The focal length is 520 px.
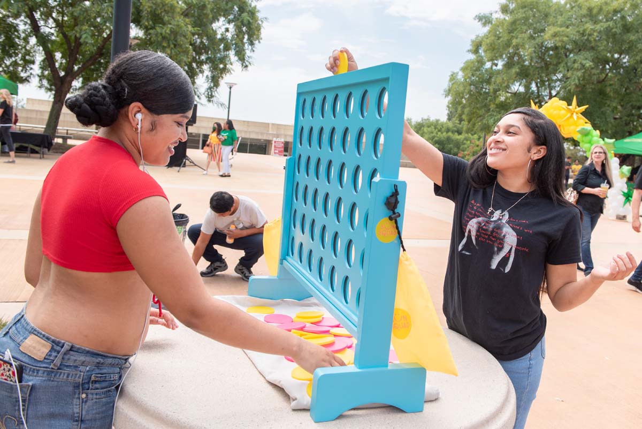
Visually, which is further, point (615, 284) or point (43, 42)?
point (43, 42)

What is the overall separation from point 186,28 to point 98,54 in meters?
3.25

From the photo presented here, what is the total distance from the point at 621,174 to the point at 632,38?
31.7 feet

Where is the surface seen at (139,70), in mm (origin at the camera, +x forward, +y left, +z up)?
(1341, 466, 369)

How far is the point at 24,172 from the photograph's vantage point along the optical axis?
1109 cm

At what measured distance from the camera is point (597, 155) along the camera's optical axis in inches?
267

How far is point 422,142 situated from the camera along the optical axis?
206 centimetres

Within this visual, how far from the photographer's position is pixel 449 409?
1577 millimetres

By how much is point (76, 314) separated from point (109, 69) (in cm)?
66

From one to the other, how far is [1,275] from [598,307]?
19.0 ft

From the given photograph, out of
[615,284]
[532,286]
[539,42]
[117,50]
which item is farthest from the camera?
[539,42]

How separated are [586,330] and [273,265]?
3.55m

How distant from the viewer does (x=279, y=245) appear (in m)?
2.38

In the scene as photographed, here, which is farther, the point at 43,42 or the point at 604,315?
the point at 43,42

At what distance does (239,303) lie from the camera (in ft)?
7.45

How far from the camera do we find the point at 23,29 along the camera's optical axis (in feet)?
52.3

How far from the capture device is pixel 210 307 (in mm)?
1302

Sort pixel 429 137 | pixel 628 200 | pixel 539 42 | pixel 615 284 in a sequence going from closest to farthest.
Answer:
pixel 615 284, pixel 628 200, pixel 539 42, pixel 429 137

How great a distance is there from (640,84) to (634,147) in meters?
6.31

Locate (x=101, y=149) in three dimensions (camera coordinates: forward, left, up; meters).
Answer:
(1.33, 0.56, 0.17)

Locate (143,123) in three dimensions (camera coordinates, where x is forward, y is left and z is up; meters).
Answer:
(1.36, 0.46, 0.24)

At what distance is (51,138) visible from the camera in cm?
1620

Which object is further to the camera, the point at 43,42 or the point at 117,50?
the point at 43,42
